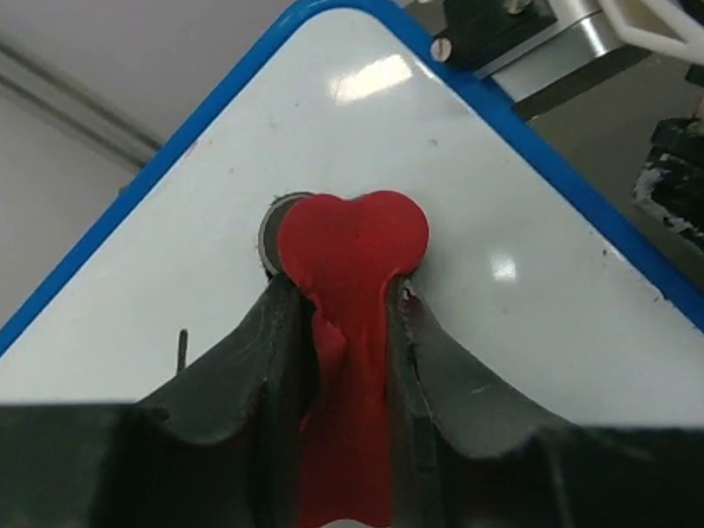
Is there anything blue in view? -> Yes, there is
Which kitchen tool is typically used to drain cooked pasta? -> A colander
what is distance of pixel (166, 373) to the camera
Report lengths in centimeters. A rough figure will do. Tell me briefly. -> The camera is 18 centimeters from pixel (166, 373).
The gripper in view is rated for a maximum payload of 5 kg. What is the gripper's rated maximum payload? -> The gripper's rated maximum payload is 5 kg.
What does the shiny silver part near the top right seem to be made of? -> Metal
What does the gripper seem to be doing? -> Holding a red object at a white board
